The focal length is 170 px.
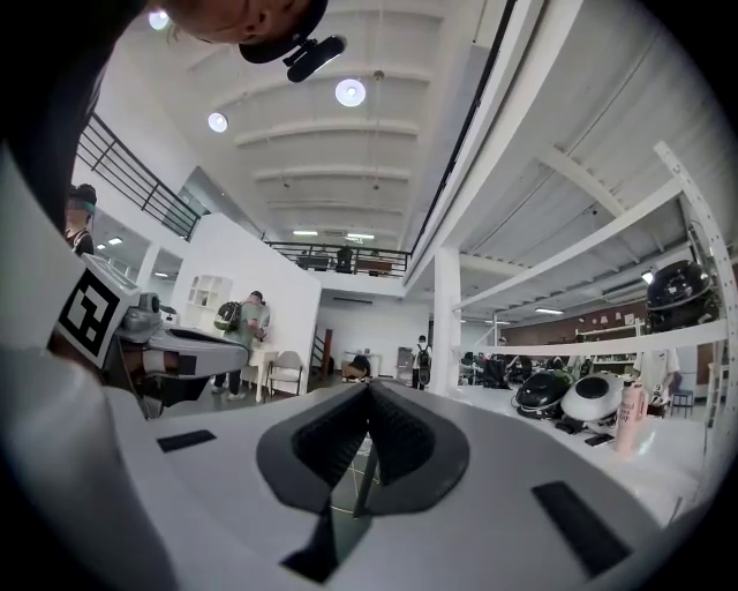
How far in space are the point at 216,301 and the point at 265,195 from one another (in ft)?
16.535

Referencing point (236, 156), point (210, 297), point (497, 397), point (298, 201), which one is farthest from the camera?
point (298, 201)

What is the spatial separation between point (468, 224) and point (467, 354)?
556.8 cm

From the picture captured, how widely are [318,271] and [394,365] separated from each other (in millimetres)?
3328

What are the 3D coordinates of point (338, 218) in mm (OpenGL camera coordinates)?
(-1290, 3091, -6511)

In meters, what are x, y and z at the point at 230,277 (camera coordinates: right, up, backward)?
(-2.697, 0.359, -2.785)

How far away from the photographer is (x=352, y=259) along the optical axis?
471.8 centimetres

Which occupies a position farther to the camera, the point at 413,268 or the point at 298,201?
the point at 298,201

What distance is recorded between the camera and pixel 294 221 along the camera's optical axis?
265.52 inches

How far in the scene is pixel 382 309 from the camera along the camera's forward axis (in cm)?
508.9

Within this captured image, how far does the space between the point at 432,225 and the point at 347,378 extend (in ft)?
11.991

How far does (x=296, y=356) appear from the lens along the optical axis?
8.296ft

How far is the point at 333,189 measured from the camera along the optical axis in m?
5.231

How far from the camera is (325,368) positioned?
3826mm

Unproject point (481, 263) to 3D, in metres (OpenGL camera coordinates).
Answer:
(1.726, 0.509, -2.422)

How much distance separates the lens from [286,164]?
431.2cm

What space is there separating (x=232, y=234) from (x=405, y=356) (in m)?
5.287

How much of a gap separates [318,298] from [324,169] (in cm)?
427.4

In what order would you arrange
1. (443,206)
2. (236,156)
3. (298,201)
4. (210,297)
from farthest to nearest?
(298,201), (236,156), (210,297), (443,206)

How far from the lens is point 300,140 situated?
358.6 centimetres

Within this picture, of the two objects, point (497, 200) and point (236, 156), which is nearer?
point (497, 200)

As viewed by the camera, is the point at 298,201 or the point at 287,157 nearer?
the point at 287,157

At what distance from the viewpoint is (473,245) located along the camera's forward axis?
7.326ft
